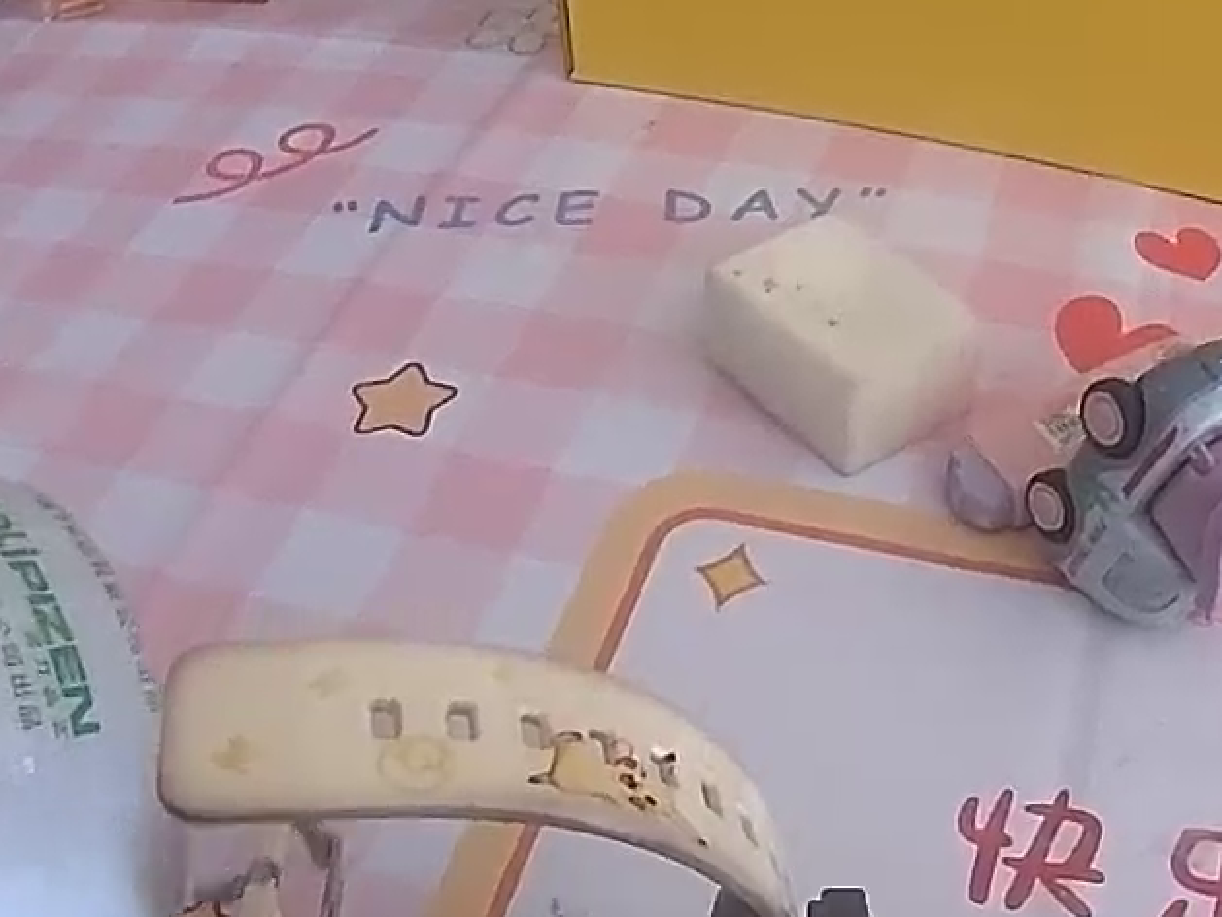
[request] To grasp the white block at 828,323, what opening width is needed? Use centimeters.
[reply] ~6.0 centimeters
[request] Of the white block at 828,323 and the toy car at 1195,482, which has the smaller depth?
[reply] the toy car
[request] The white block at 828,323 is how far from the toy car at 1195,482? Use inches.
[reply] ~3.8 inches
